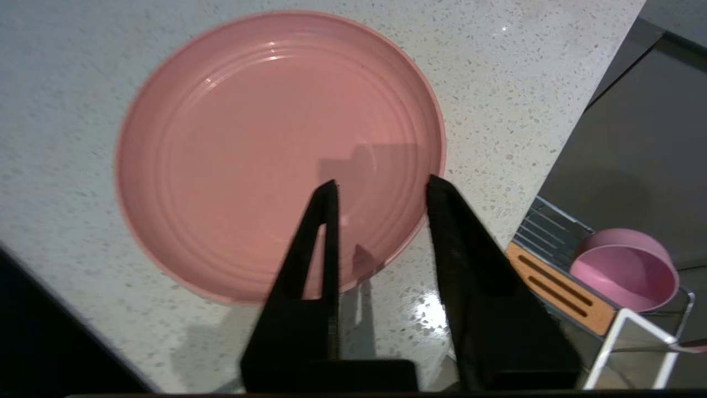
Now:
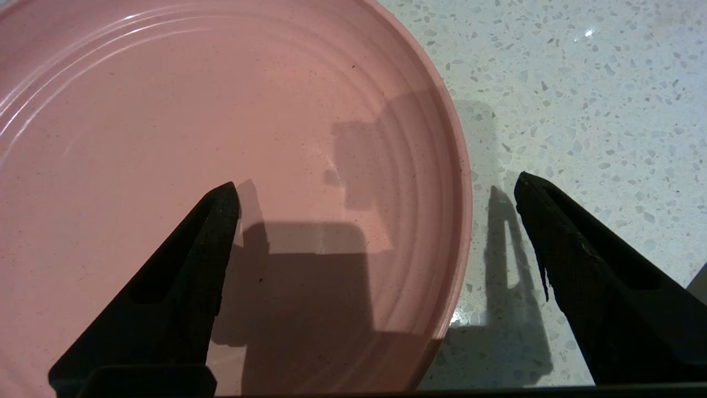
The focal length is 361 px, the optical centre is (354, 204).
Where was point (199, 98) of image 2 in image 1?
[274, 98]
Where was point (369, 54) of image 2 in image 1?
[370, 58]
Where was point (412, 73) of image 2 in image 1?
[397, 64]
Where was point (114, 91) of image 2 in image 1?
[221, 102]
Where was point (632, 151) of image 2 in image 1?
[522, 88]
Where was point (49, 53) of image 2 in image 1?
[181, 85]
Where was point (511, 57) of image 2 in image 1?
[448, 49]
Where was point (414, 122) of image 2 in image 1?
[403, 90]
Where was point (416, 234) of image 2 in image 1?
[417, 148]
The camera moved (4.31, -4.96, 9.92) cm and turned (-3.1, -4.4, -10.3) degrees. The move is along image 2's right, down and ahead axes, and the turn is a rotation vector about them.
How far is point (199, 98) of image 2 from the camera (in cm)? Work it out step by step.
In image 1: (274, 98)
Lens distortion: small
With the camera's turn undone = (274, 98) rotated by (3.1, 4.4, 10.3) degrees = (323, 68)
Disparity in x = 323 - 199 = 124 px
Pixels from centre = 323 - 354 = -31 px
Depth = (focal length * move right - pixels from centre * move ahead) / disparity = (361 * 4.31 - (-31) * 9.92) / 124 = (1555.91 - (-307.52)) / 124 = 1863.43 / 124 = 15.0 cm
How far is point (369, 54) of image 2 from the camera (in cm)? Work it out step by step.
In image 1: (370, 58)
Lens distortion: small
With the camera's turn undone = (370, 58) rotated by (3.1, 4.4, 10.3) degrees = (427, 41)
Disparity in x = 427 - 369 = 58 px
Pixels from centre = 427 - 354 = 73 px
Depth = (focal length * move right - pixels from centre * move ahead) / disparity = (361 * 4.31 - 73 * 9.92) / 58 = (1555.91 - 724.16) / 58 = 831.75 / 58 = 14.3 cm
